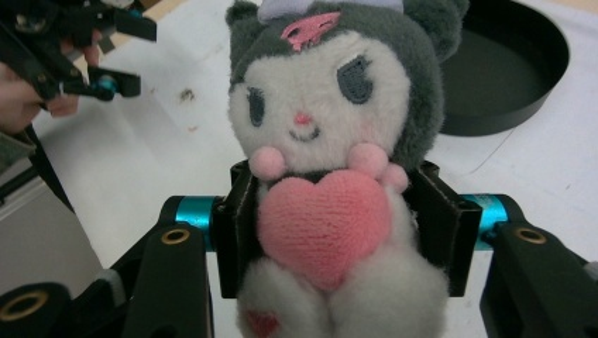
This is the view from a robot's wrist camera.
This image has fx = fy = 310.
need width of the pink heart located at (325,220)
Give it in millimetres. Just the number.
Answer: 29
How far away from the viewer does the plush toy sit? Give it in millimetres. Just the number.
Answer: 77
